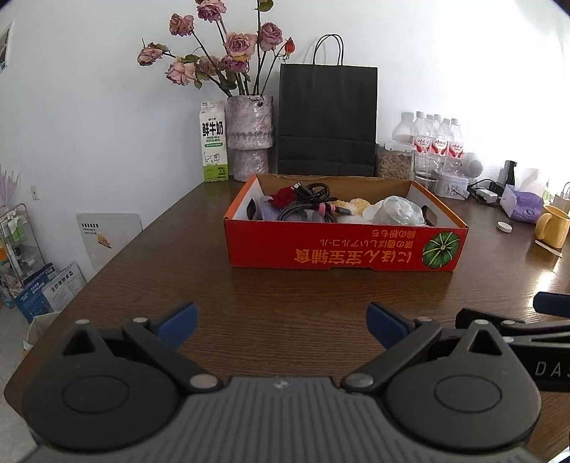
1. So how far away from us is the desk at 285,296 in this picture?
Options: 307 mm | 126 mm | 196 mm
307 mm
2. Tell me the distance between the desk at 285,296 and the red box at 342,246.
Options: 94 mm | 55 mm | 33 mm | 158 mm
94 mm
3. Would you say the point at 92,57 sits under 2000 mm away from the camera?
Options: Yes | No
Yes
4. From where the camera sits, does the point at 137,32 lie nearer than the red box at 342,246?
Options: Yes | No
No
5. Find the depth of the point at 353,236.
Options: 317 mm | 490 mm
317 mm
6. Along the viewing direction, how far away is the point at 234,356?
Options: 51 mm | 108 mm | 488 mm | 230 mm
230 mm
7. Estimate the real-world distance between the point at 238,372 and the point at 228,144.
Options: 626 mm | 314 mm | 443 mm
626 mm
